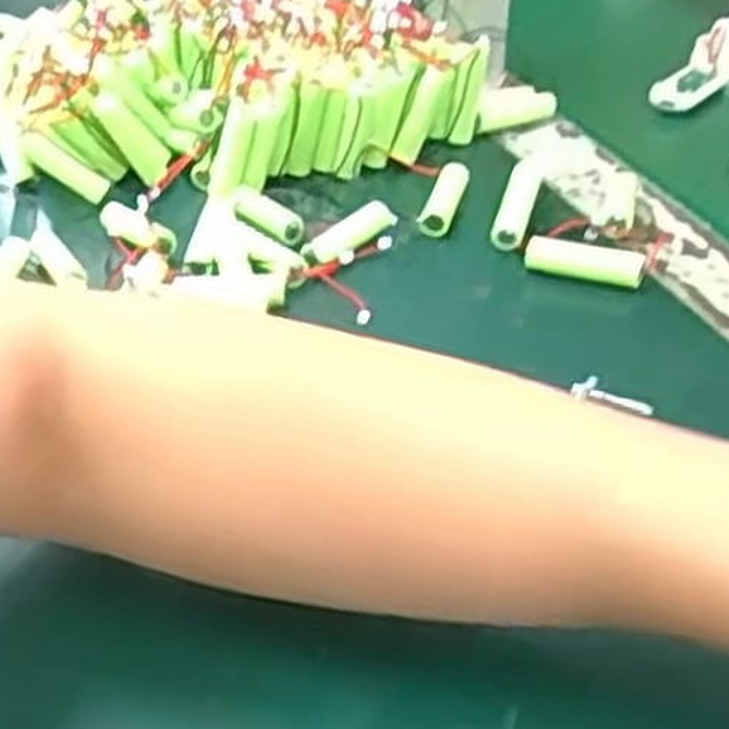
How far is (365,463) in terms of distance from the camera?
30.0 cm

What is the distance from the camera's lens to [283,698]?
1.108 feet

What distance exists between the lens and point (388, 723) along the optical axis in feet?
1.083

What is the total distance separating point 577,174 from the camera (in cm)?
61.5

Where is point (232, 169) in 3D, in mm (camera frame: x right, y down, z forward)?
(-68, -98, 590)

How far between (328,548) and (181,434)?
0.051 meters

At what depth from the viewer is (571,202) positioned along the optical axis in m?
0.594

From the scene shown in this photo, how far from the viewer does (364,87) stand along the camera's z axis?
0.582 m

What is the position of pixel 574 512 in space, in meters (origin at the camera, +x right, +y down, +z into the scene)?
(0.051, 0.037, 0.287)

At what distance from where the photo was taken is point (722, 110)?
2.393ft

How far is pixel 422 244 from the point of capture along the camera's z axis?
0.555 m

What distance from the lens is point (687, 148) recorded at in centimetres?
71.1

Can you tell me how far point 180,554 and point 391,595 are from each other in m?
0.062

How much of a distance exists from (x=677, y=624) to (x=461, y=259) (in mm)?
281

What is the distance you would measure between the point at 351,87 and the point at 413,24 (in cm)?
7.9

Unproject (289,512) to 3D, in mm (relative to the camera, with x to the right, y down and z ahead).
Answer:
(-21, 41, 309)
